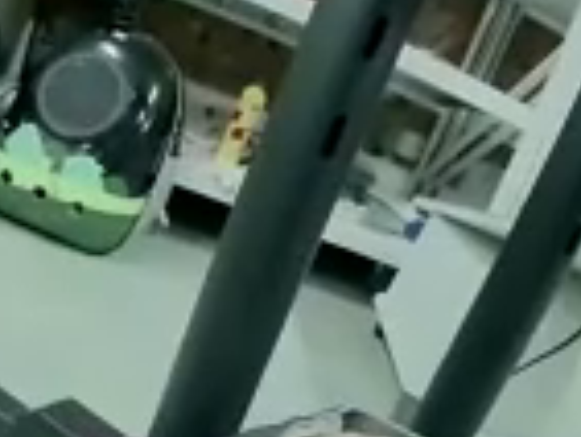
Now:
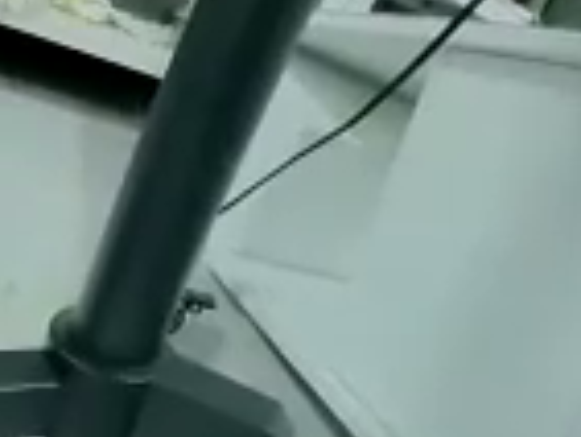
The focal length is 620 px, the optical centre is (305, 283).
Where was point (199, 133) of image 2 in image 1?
[481, 370]
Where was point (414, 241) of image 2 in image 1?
out of view
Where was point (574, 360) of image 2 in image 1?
out of view
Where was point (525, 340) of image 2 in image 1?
out of view
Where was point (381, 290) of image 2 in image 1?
out of view
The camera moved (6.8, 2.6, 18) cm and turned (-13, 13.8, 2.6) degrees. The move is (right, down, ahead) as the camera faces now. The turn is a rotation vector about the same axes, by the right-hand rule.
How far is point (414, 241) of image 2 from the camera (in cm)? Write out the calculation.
Same point in image 1: out of view, so can't triangulate
Depth by eye: about 54.3 cm
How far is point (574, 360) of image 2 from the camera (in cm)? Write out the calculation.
Same point in image 1: out of view, so can't triangulate
Depth by eye: about 38.2 cm
